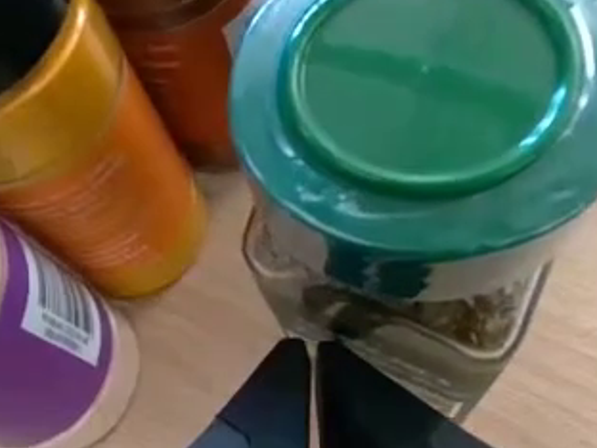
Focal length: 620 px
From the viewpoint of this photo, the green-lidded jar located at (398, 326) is 9cm away.
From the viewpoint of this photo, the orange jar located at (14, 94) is 10cm away.
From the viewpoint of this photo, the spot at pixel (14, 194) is 12cm away.
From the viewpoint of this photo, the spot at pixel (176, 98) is 16cm away.
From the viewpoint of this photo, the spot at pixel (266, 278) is 9cm away.
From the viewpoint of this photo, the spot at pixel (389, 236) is 6cm away.
